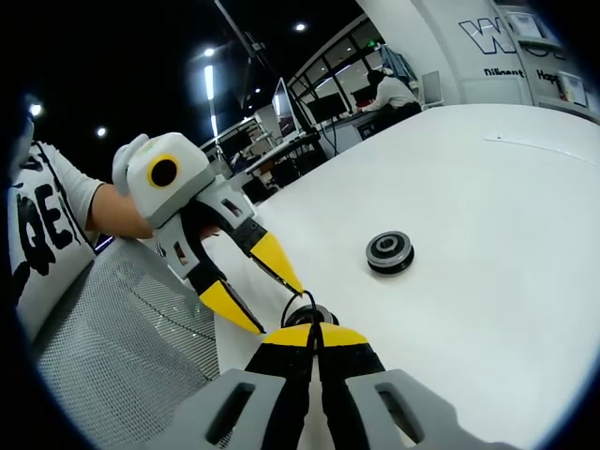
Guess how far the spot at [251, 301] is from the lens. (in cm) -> 22.0 centimeters
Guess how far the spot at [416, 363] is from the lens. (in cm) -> 8.9 centimeters
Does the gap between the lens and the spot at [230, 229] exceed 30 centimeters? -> No
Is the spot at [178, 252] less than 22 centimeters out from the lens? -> Yes
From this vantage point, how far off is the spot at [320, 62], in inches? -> 107.2 inches
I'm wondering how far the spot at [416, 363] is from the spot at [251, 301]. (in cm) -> 18.7 centimeters
